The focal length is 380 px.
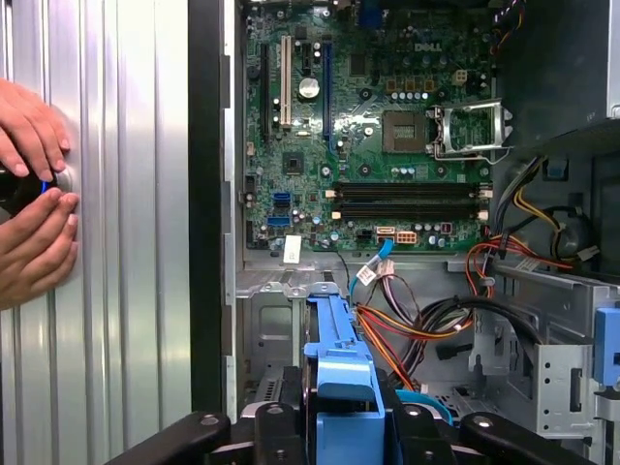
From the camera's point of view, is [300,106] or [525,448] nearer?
[525,448]

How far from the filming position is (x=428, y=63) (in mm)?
373

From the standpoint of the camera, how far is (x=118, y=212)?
40.4cm

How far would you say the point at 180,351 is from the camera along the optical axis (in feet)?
1.343

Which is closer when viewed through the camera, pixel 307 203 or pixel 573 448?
pixel 573 448

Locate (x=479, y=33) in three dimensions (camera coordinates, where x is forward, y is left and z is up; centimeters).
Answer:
(37.0, -16.5, 19.9)

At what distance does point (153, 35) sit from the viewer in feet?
1.302

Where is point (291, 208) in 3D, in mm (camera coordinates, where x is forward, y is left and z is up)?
(380, 19, 29)

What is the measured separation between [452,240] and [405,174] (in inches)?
3.17

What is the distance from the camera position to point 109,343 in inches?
16.06

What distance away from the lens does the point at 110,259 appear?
1.330ft

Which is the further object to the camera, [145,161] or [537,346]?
[145,161]

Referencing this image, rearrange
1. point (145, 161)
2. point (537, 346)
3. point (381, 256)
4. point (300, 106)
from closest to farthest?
1. point (537, 346)
2. point (381, 256)
3. point (300, 106)
4. point (145, 161)

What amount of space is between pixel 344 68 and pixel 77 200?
0.306 meters

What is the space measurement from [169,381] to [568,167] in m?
0.470

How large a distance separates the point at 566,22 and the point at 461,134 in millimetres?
120

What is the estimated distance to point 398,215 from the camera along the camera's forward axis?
1.227ft

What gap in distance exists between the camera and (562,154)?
1.189ft

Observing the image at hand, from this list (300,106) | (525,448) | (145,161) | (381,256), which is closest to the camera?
(525,448)

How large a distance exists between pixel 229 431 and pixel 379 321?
0.239m

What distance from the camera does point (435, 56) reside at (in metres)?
0.373

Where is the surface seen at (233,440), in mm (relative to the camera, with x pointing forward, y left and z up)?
(103, 21, -55)

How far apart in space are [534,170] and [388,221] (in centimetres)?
14.4
